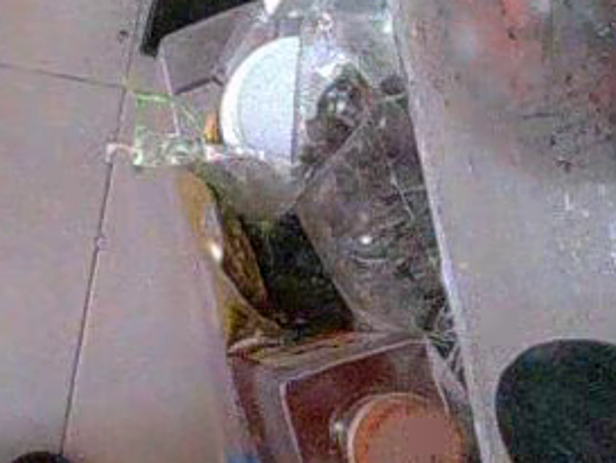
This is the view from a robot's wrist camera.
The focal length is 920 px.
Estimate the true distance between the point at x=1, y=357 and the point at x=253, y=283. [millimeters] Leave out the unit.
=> 254
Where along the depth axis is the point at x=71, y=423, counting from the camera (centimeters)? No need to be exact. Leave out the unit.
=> 61
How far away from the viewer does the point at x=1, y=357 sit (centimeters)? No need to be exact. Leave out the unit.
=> 60
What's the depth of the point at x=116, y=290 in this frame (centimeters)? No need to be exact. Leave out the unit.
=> 62
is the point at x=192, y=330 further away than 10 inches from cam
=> Yes
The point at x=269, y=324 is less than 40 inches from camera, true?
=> Yes
